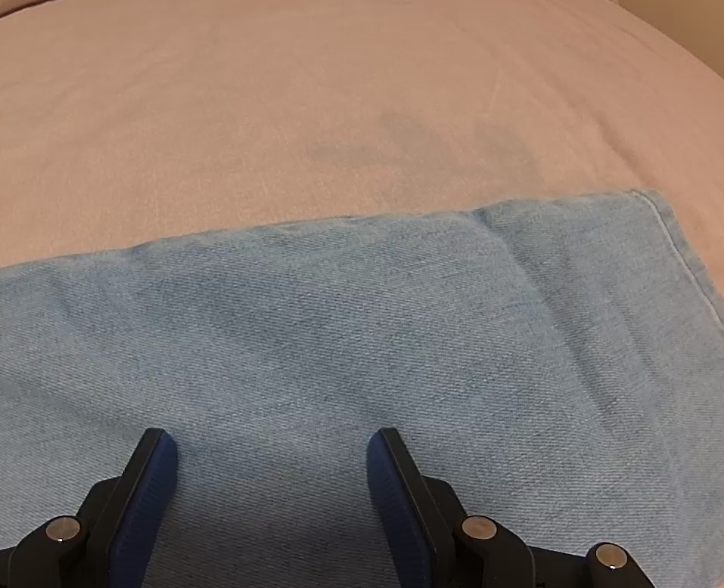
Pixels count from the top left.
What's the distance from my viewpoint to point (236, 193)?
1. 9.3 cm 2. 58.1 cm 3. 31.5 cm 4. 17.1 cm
4.
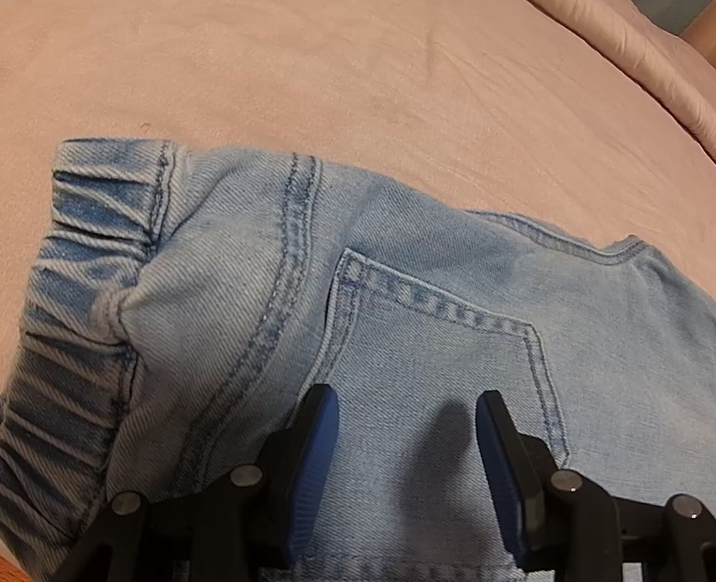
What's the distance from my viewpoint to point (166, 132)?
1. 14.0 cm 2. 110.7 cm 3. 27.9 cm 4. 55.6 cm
1.
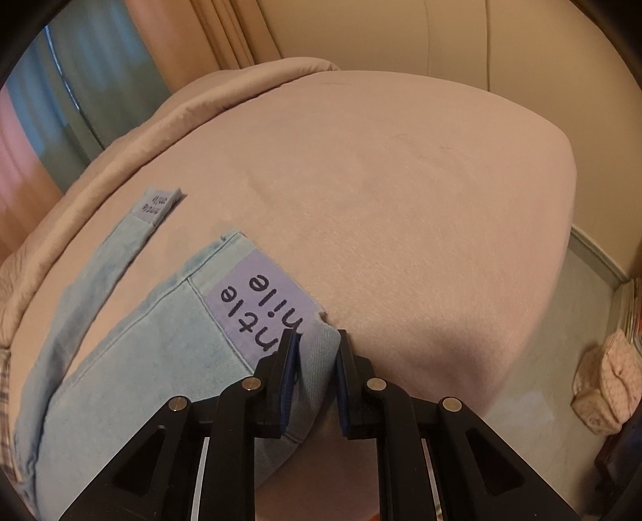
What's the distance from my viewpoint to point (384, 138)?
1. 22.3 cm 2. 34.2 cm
1.
